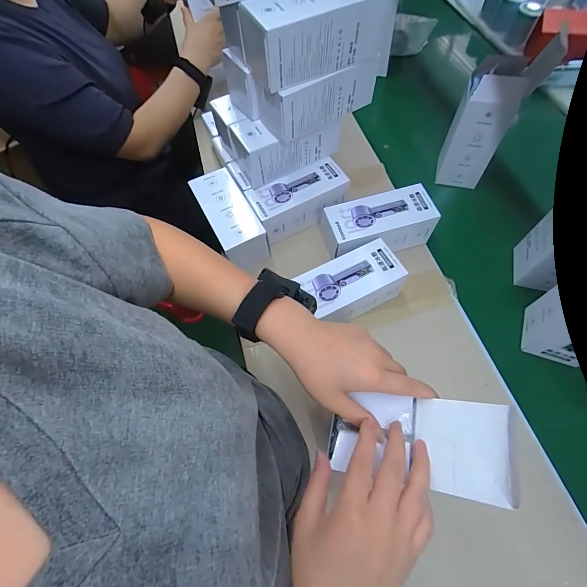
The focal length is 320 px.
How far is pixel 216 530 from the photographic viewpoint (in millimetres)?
159

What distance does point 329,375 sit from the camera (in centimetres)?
26.7

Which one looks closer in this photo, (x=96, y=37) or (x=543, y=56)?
(x=543, y=56)

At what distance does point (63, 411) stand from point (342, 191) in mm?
490

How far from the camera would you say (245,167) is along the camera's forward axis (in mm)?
562

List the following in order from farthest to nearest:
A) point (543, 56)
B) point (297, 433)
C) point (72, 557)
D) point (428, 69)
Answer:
1. point (428, 69)
2. point (543, 56)
3. point (297, 433)
4. point (72, 557)

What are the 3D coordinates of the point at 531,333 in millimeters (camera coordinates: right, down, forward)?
(342, 58, 467)

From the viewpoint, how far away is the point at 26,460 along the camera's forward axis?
123mm

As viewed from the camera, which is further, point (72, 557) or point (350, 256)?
point (350, 256)

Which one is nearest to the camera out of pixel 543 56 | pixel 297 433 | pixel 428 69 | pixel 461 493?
pixel 461 493

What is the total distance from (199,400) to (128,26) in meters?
1.068

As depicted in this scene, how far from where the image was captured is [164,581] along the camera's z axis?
140 mm

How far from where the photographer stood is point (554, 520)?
391 mm

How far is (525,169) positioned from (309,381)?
94.9 cm

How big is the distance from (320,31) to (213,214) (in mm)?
277

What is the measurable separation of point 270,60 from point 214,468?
0.429 meters

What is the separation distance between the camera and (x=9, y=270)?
142 millimetres

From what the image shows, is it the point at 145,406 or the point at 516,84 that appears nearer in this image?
the point at 145,406

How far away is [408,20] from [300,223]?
61.0 centimetres

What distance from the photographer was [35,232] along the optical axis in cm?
17.1

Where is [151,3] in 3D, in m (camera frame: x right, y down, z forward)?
(-0.337, -0.687, 0.768)

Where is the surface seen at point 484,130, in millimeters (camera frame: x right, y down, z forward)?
(300, -256, 510)

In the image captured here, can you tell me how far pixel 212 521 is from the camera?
160 millimetres
